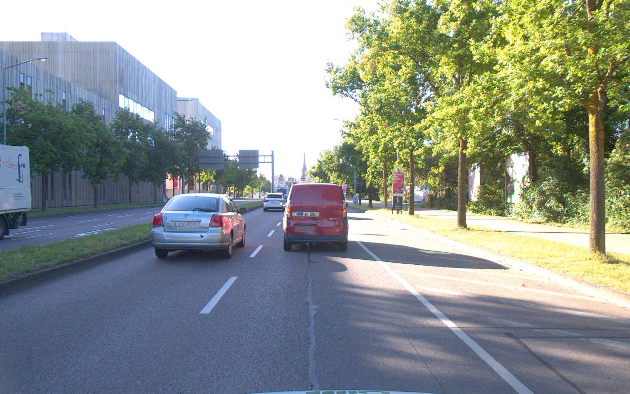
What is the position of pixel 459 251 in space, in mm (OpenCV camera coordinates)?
(3833, 1511, 14525)

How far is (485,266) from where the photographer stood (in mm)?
11627

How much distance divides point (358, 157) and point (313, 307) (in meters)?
44.1

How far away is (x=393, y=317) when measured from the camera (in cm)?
660

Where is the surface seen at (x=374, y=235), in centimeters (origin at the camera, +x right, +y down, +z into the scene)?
(199, 145, 1945)

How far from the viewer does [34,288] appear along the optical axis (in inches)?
319

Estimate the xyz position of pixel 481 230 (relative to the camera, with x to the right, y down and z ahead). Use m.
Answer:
(6.23, 1.34, 20.50)

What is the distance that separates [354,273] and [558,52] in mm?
5501

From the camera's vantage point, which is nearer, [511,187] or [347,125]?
[511,187]

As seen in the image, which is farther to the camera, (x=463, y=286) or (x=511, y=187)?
(x=511, y=187)

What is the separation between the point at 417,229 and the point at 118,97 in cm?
6400

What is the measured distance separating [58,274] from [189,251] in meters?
2.55

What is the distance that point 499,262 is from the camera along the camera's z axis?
40.4 ft

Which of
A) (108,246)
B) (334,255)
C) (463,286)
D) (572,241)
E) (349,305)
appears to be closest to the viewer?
(349,305)

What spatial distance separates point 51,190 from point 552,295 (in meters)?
57.0

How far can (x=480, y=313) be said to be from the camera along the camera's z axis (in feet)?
22.8

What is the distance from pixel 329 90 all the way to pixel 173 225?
898 inches

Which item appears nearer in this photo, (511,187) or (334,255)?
(334,255)

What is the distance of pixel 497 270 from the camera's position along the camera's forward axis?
437 inches

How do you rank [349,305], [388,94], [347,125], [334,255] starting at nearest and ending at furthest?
[349,305] < [334,255] < [388,94] < [347,125]

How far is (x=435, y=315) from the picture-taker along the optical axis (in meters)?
6.68

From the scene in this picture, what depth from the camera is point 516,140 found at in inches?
1222

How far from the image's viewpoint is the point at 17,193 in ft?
57.9
